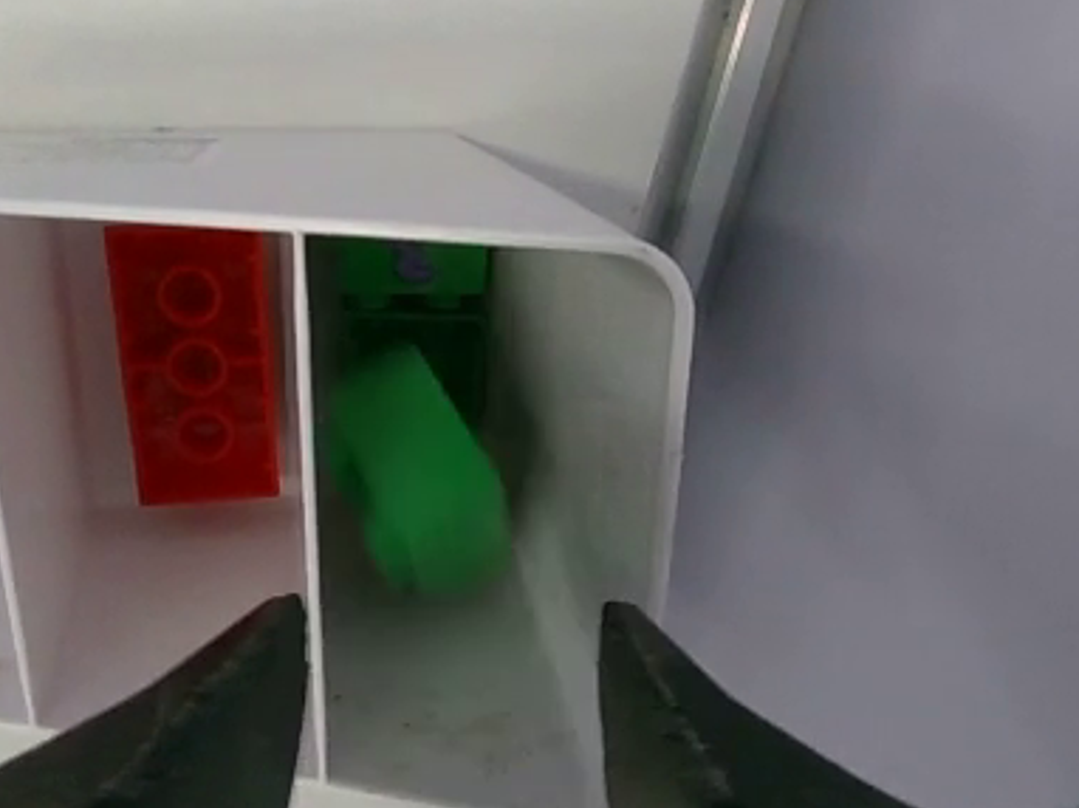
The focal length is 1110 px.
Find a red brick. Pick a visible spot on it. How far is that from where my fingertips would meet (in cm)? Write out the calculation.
Where the fingertips would meet: pixel (449, 623), depth ≈ 14.9 cm
Red brick: pixel (185, 368), depth ≈ 24.4 cm
Forward = object depth - fingertip depth = 24.4 - 14.9 = 9.5 cm
Right of the fingertips ≈ -6.1 cm
Down from the fingertips ≈ -4.4 cm
Total distance = √(forward² + right² + down²) = √(9.5² + (-6.1)² + (-4.4)²) = 12.1 cm
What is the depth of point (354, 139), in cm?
23.5
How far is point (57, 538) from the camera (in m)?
0.218
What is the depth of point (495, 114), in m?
0.257
